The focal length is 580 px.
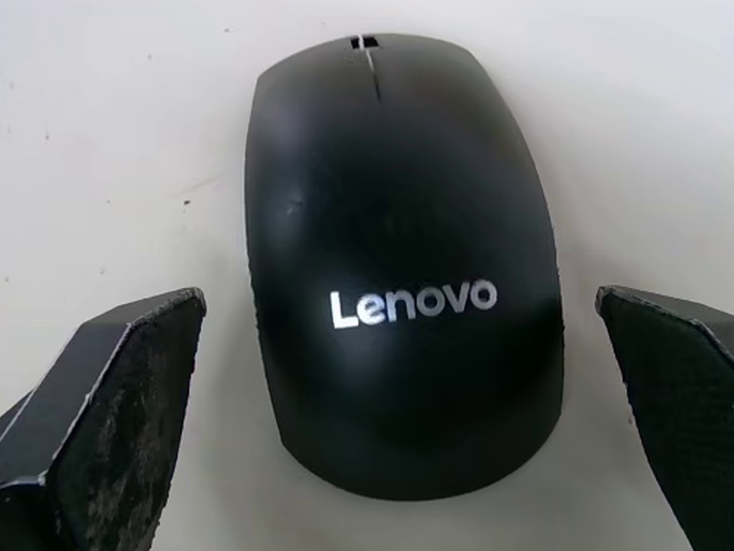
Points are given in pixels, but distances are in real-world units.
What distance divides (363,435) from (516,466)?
0.026 m

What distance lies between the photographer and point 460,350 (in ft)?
0.297

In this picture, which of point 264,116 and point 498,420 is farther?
point 264,116

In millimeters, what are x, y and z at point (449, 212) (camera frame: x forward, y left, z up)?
(99, -14, 11)

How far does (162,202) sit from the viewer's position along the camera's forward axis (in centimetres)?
13.0

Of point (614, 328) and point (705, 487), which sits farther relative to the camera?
point (614, 328)

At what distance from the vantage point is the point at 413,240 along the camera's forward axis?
0.096 metres

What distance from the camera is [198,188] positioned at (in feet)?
0.430

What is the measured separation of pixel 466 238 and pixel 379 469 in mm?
40

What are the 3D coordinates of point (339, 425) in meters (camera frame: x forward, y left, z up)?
(0.092, 0.004, -0.024)

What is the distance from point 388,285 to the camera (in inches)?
3.69

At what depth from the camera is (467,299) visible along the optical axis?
93 millimetres

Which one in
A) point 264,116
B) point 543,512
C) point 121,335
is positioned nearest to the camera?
point 121,335

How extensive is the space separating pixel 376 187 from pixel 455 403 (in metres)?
0.039

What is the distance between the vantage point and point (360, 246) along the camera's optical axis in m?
0.097

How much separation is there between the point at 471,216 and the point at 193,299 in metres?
0.051

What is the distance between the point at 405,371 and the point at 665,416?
3.7 centimetres

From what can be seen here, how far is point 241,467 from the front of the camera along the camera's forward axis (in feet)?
0.320

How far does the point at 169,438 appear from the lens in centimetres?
8.2

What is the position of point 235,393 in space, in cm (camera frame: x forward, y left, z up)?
(10.6, 2.4, -2.2)

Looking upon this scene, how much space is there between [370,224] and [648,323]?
0.046m

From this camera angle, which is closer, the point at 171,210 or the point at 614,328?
the point at 614,328

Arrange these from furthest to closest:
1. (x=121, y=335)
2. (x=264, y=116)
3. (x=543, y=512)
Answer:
(x=264, y=116) > (x=543, y=512) > (x=121, y=335)
